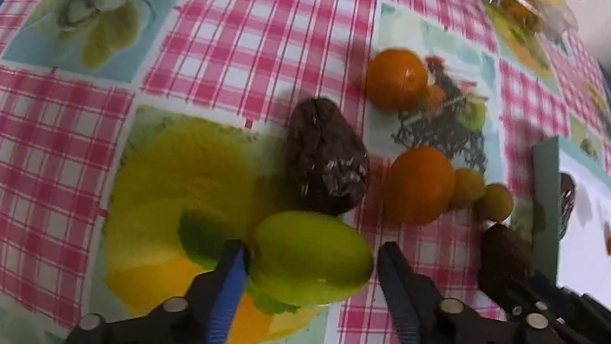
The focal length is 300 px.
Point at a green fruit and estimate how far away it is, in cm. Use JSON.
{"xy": [309, 259], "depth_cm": 10.4}
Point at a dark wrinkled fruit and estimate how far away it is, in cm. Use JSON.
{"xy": [325, 154], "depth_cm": 12.5}
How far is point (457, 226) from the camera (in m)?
0.171
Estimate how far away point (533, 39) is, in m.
0.275
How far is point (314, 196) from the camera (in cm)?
12.4
